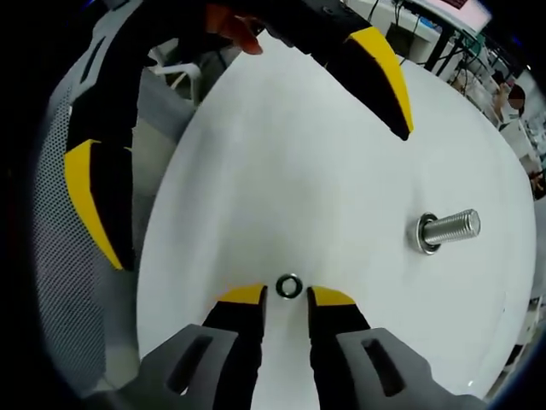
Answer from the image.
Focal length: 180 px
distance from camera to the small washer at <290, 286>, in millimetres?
123 mm
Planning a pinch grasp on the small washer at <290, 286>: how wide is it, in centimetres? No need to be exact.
2 cm
